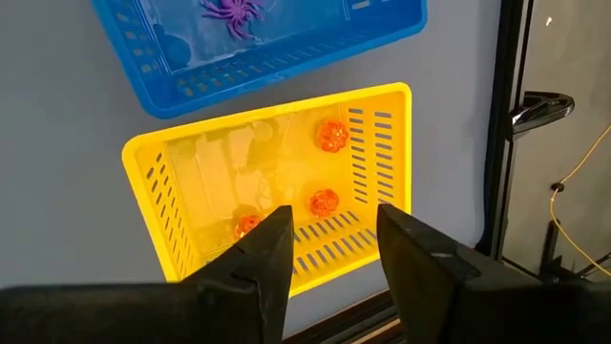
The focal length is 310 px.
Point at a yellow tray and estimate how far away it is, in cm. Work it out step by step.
Location: (181, 229)
Endpoints: (147, 228), (411, 176)
Size in the image = sqrt((411 - 147)^2 + (228 - 176)^2) = 269 px
True size ≈ 15.5 cm
Distance from the camera = focal length * true size / size in the image = 310 * 15.5 / 269 = 17.9 cm
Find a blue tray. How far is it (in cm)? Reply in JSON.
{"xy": [191, 91], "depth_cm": 14.5}
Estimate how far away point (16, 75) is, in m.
0.15
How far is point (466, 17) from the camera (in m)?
0.25
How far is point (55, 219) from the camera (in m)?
0.17
